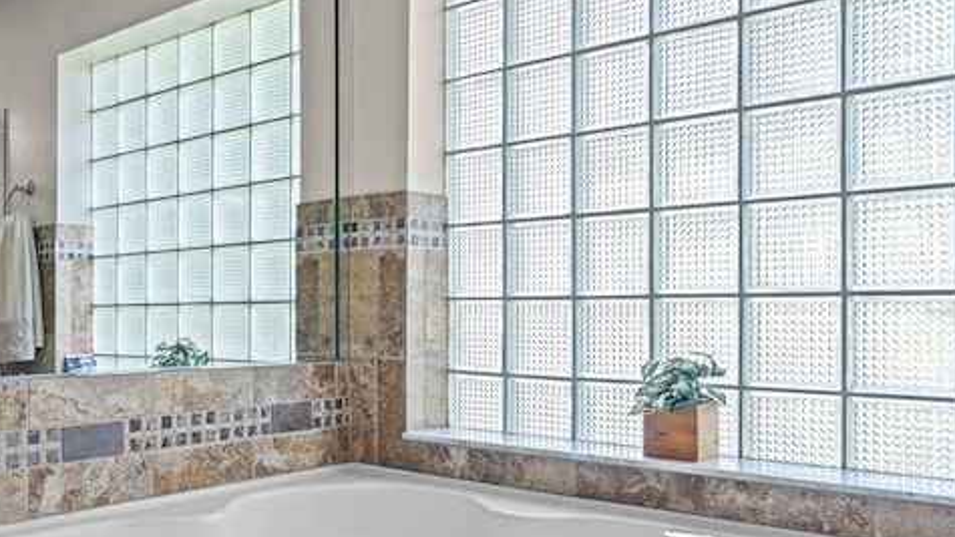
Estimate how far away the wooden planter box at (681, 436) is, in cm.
206.2
